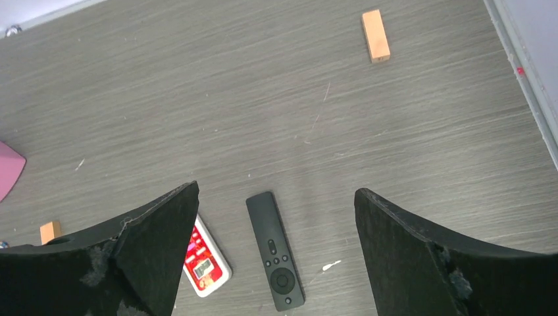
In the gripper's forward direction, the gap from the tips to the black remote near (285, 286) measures 22 millimetres.
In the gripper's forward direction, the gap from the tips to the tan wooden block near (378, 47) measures 292 millimetres.
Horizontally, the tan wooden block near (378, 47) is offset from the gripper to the right.
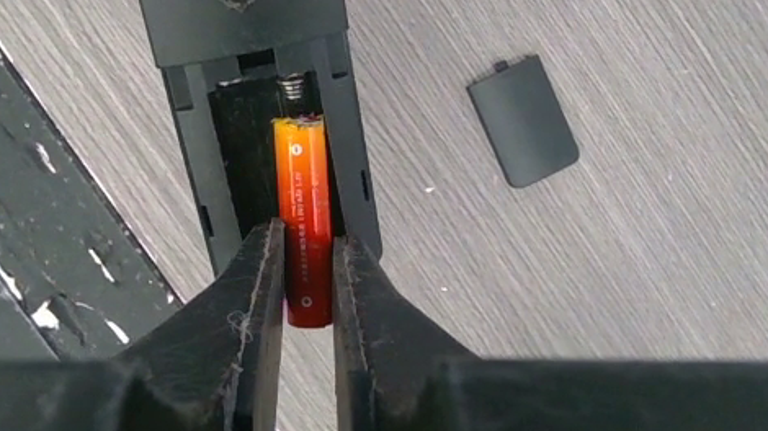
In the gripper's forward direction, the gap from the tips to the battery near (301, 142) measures 7 millimetres.
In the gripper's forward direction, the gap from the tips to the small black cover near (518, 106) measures 156 millimetres.
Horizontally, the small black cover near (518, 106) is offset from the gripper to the right.
